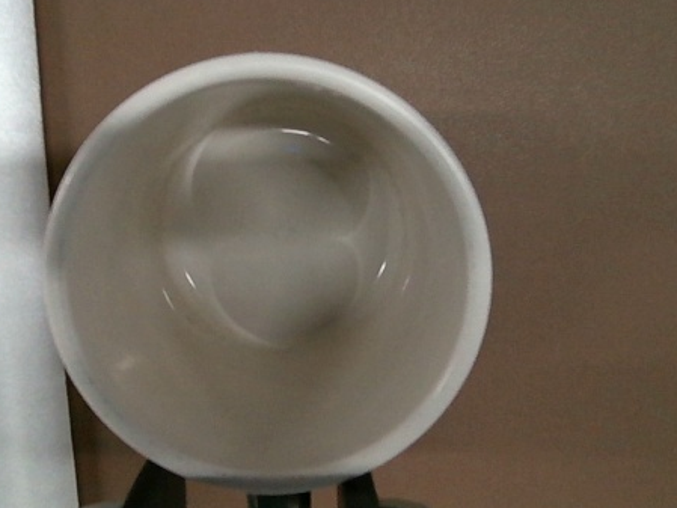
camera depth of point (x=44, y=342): 21 centimetres
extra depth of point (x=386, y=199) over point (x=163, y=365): 3 centimetres
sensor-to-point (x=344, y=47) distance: 20 centimetres
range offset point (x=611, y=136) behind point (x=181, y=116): 5 centimetres
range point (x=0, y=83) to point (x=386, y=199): 14 centimetres
